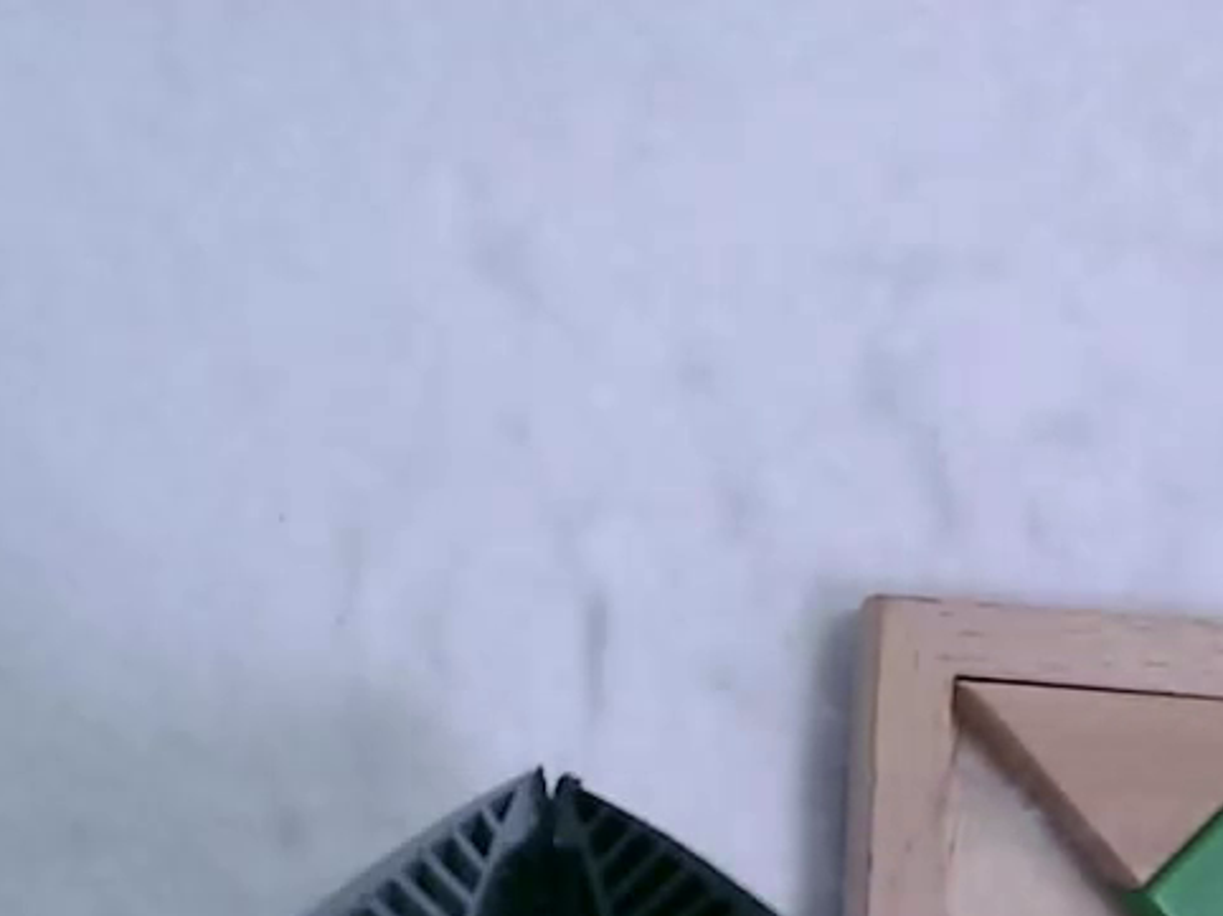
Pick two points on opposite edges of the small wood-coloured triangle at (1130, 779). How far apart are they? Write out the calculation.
Actual size ~ 2.3 cm
Edges: (1123, 884), (1137, 694)
Apparent size = sqrt((1137 - 1123)**2 + (884 - 694)**2) = 191 px
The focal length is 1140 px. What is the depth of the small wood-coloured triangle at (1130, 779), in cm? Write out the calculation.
Depth = focal length * actual size / apparent size = 1140 * 2.3 / 191 = 13.7 cm
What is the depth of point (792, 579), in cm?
14.9
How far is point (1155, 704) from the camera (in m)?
0.14
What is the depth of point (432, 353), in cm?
14.6
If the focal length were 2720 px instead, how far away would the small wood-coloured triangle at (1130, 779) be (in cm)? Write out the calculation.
Depth = focal length * actual size / apparent size = 2720 * 2.3 / 191 = 32.8 cm
